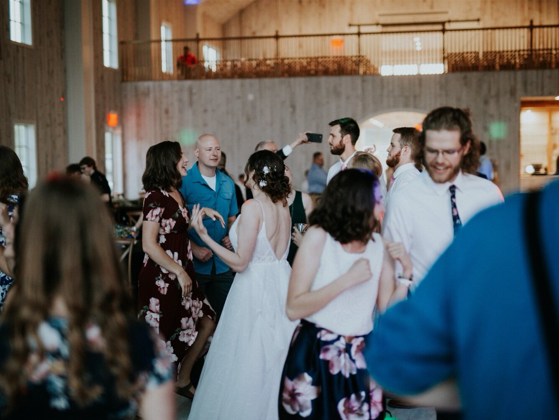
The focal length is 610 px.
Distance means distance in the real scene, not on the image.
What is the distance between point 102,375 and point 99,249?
0.29m

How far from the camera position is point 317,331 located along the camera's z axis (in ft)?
7.85

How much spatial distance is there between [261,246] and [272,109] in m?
11.7

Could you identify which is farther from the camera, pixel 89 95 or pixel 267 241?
pixel 89 95

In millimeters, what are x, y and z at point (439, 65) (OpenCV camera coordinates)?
(5318, -4782, 20163)

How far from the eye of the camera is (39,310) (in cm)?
137

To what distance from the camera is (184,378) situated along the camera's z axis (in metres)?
4.33

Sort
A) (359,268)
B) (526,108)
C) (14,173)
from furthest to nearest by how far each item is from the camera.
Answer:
(526,108) > (14,173) > (359,268)

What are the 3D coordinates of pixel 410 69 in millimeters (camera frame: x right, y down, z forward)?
(4205, -4481, 19462)

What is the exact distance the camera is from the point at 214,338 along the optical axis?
143 inches

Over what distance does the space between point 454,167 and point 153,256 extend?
2.00 meters

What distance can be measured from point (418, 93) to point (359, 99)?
1.40 meters

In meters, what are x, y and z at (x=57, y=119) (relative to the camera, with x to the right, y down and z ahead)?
(-4.74, -1.93, 12.97)

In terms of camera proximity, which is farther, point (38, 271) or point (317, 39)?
point (317, 39)

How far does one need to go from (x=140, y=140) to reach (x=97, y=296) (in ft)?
47.9

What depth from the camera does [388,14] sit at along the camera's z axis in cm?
2056

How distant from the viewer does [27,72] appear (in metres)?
11.8

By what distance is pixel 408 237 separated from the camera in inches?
112

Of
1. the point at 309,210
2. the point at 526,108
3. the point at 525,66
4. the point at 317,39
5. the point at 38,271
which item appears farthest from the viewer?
the point at 317,39

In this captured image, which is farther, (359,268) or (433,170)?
(433,170)

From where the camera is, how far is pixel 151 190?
4029 millimetres

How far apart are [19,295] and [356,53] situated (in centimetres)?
1916

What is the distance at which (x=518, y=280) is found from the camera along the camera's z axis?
2.86ft
